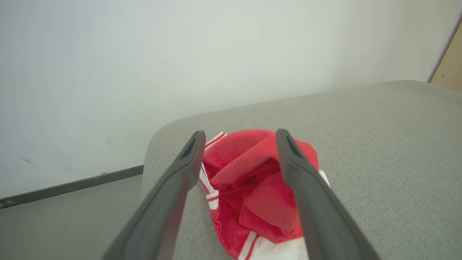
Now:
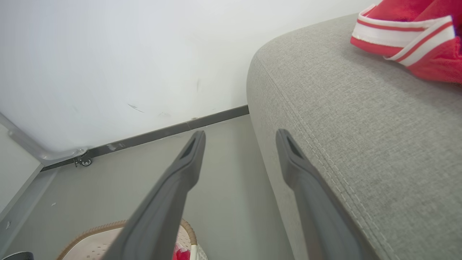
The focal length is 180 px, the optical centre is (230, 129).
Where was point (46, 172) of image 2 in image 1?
out of view
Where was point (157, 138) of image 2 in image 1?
[57, 194]
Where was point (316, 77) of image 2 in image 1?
hidden
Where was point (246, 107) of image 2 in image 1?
hidden
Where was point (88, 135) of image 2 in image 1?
out of view
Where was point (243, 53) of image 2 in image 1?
[155, 117]
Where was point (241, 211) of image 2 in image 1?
out of view
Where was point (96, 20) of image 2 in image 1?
out of view
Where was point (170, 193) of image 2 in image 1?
on the gripper
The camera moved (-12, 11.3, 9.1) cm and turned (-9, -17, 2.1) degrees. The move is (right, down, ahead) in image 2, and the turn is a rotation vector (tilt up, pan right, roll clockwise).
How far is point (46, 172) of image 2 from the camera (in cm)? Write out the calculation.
Same point in image 1: out of view, so can't triangulate
Depth ≈ 76.0 cm
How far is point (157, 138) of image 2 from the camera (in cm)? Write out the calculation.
Same point in image 1: (57, 194)
Lens distortion: too large to triangulate
Depth ≈ 79.2 cm
